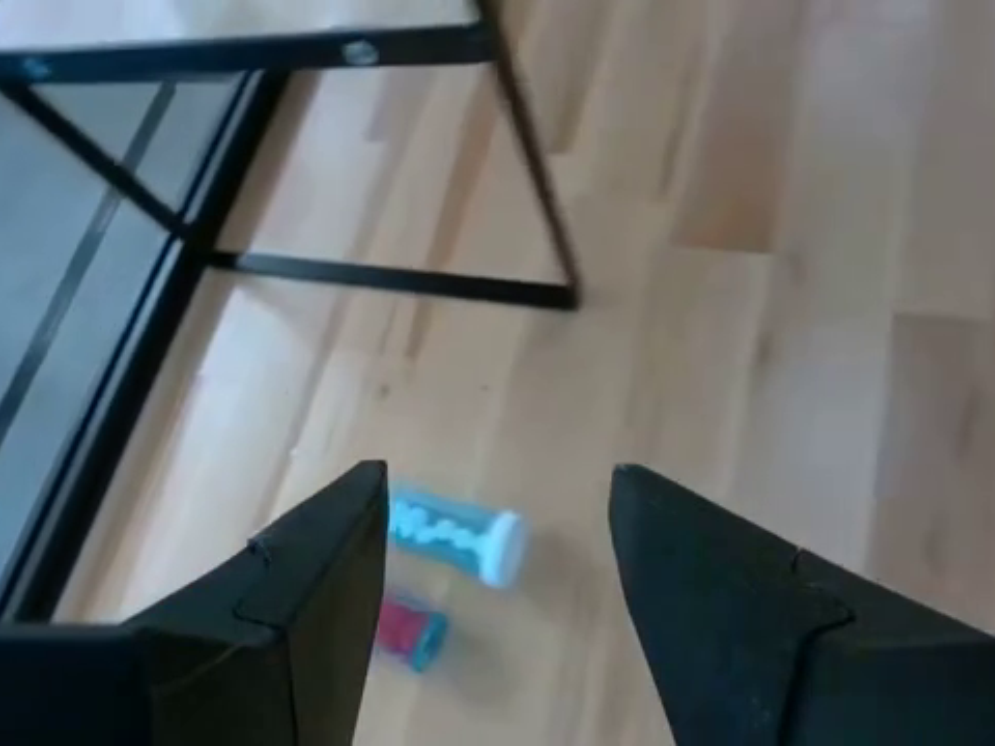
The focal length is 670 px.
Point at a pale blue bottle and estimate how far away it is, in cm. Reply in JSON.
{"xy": [461, 535], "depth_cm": 23.4}
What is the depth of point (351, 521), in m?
0.08
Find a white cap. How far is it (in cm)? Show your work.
Location: (502, 546)
Endpoints: (490, 586), (511, 512)
Size in the image = sqrt((511 - 490)^2 + (586 - 512)^2) = 77 px
True size ≈ 2.5 cm
Depth = focal length * true size / size in the image = 670 * 2.5 / 77 = 21.8 cm
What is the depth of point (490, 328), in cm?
28.4
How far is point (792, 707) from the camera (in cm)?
6.2
